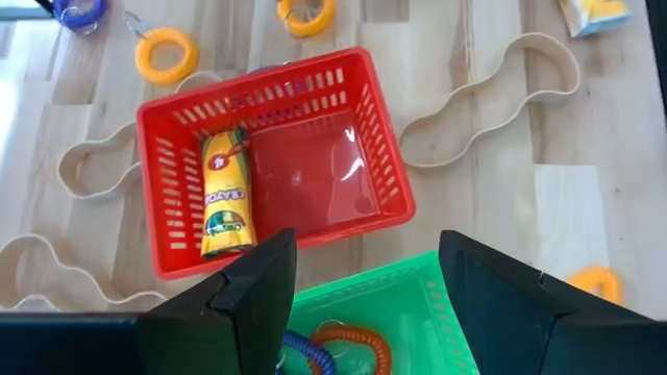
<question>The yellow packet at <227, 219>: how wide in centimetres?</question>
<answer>2.8</answer>
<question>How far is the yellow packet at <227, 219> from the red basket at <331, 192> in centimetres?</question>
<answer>7.7</answer>
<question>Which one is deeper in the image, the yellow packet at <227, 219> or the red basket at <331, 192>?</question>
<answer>red basket</answer>
